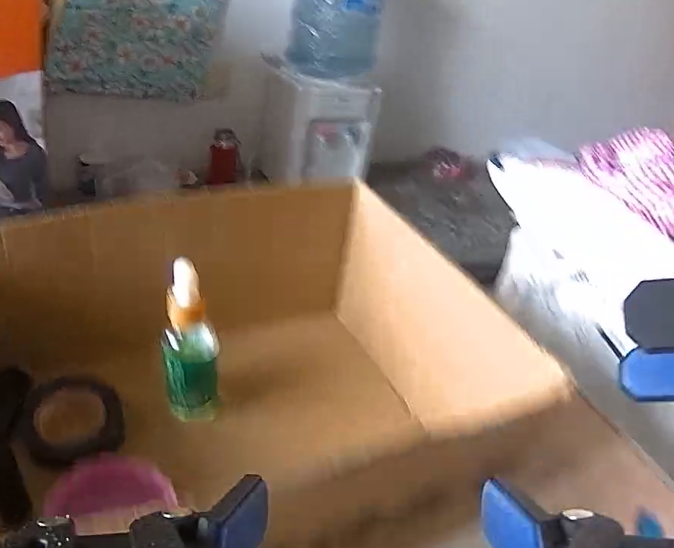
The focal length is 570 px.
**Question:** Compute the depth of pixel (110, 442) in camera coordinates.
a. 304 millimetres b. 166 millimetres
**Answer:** a.

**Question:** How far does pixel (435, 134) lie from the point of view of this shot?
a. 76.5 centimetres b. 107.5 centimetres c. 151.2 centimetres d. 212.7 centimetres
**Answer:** d.

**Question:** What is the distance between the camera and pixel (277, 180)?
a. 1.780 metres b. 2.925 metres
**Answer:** a.

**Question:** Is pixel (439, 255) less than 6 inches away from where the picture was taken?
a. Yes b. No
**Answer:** b.

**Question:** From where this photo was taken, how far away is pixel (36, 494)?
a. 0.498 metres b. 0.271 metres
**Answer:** b.

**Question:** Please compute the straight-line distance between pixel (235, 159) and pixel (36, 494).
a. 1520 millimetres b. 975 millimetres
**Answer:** a.

